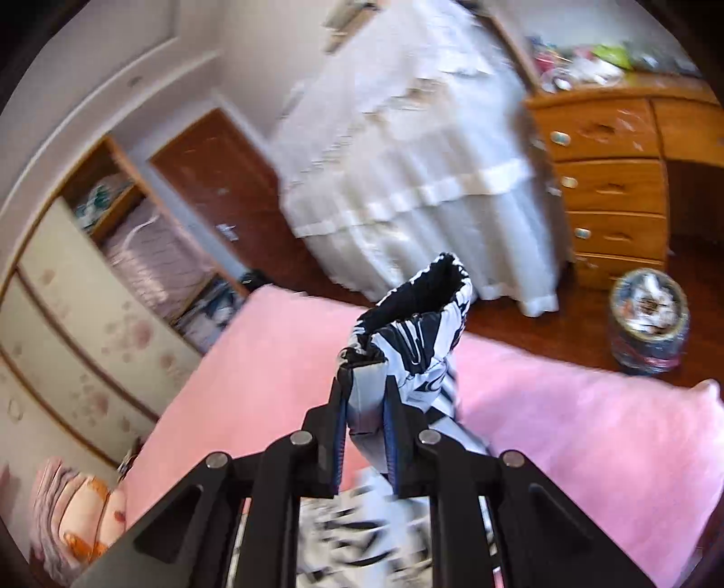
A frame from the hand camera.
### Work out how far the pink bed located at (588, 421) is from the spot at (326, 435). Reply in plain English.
Straight-line distance, the pink bed located at (588, 421) to the spot at (326, 435): 0.261 m.

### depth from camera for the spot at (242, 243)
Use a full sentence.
The z-distance from the camera to the spot at (242, 243) is 2.450 m.

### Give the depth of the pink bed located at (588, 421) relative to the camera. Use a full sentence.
The estimated depth of the pink bed located at (588, 421) from the camera is 0.185 m.

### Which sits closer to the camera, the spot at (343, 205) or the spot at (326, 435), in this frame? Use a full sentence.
Of the spot at (343, 205) and the spot at (326, 435), the camera is closer to the spot at (326, 435).

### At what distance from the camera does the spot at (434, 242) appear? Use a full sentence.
The picture puts the spot at (434, 242) at a depth of 0.941 m.

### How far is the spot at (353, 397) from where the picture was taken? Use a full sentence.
From where the picture was taken, the spot at (353, 397) is about 0.106 m away.

